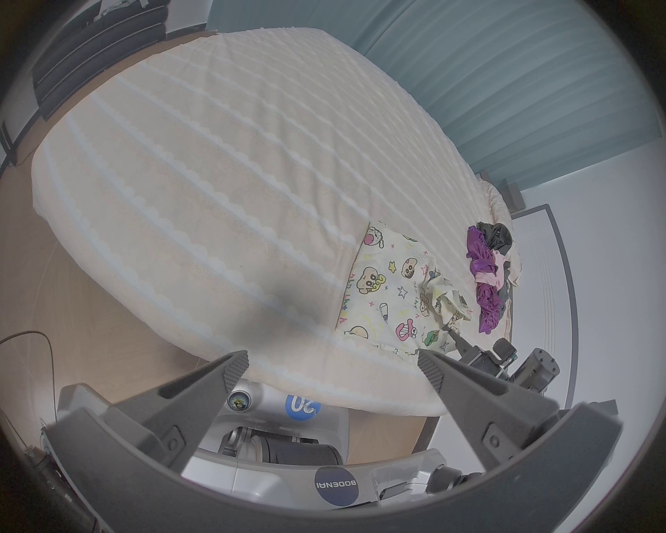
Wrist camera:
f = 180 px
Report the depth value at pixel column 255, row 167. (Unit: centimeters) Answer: 24.9 cm.
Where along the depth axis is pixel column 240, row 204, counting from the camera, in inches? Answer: The depth is 9.0 in.
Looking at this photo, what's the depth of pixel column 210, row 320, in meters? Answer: Roughly 0.188 m.
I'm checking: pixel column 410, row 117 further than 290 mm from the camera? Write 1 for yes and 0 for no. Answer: 1
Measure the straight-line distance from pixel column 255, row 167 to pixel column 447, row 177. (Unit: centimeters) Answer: ~76.1 cm
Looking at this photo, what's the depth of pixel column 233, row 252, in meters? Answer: That's 0.215 m.
